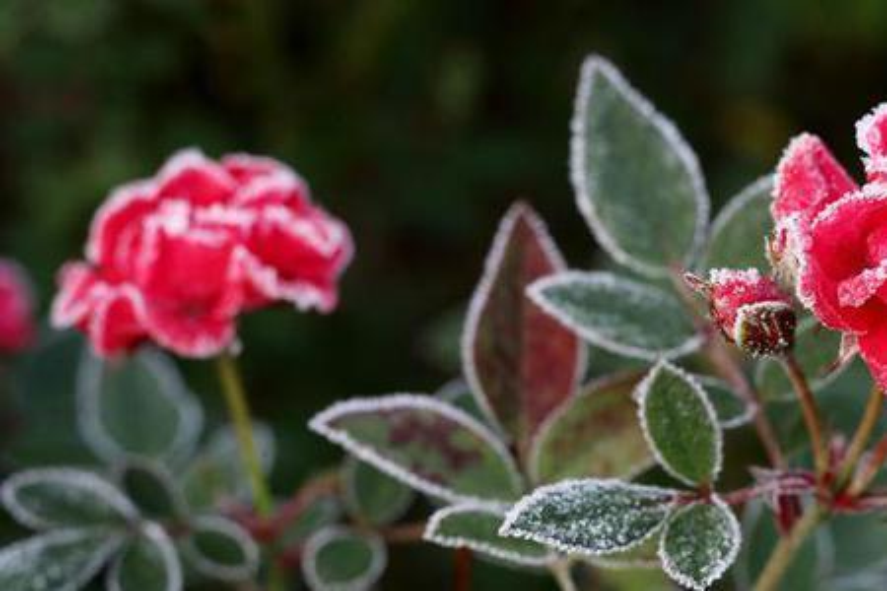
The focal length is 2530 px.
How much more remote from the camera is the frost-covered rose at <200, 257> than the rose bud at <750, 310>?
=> Roughly 3.5 inches
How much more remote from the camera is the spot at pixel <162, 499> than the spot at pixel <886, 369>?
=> Roughly 4.6 inches
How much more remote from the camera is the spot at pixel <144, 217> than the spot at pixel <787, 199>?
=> Roughly 3.4 inches
